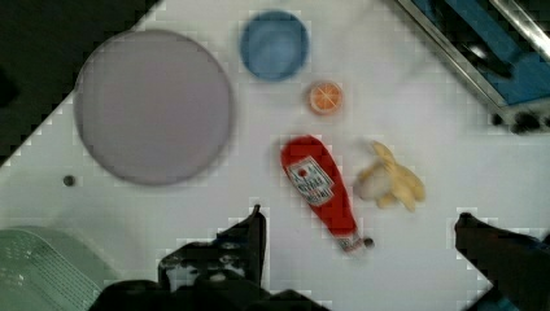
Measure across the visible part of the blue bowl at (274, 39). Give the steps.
True size ≈ 10.3 cm
Edges: (240, 46), (308, 46)
Size in pixels = 308 − 240 = 68 px
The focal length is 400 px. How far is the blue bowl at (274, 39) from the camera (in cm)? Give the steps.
Distance = focal length × true size ÷ size in pixels = 400 × 10.3 ÷ 68 = 60.6 cm
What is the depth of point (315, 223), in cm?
63.5
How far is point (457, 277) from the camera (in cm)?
63.8
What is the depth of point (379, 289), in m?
0.637
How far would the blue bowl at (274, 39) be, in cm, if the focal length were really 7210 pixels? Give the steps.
Distance = focal length × true size ÷ size in pixels = 7210 × 10.3 ÷ 68 = 1092.1 cm
